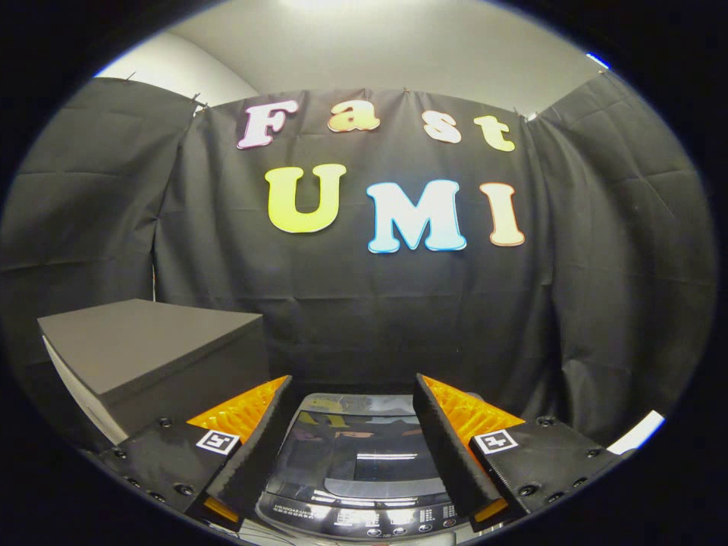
Prompt: What depth would a depth sensor at the camera report for the point at <162, 305>? Roughly is fine. Write numbers in words.
Response: fifteen inches

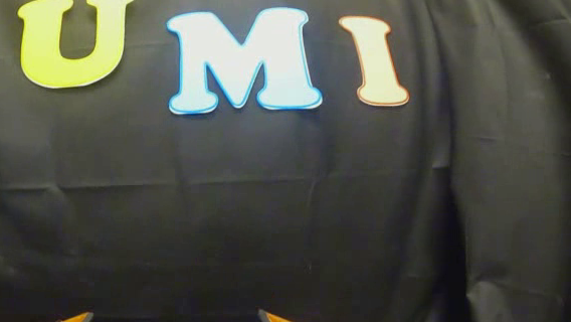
Prompt: What depth would a depth sensor at the camera report for the point at <203, 244>? Roughly is fine. Write numbers in words.
Response: twenty-eight inches

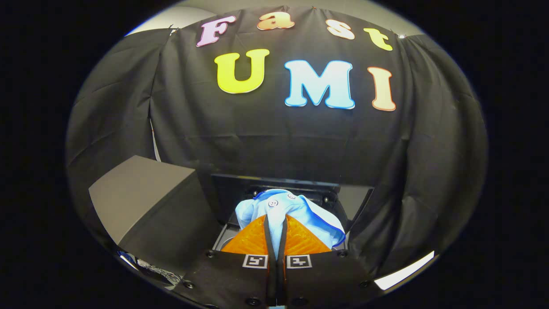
Prompt: What depth would a depth sensor at the camera report for the point at <304, 51>? Roughly is fine. Write numbers in words.
Response: twenty-two inches

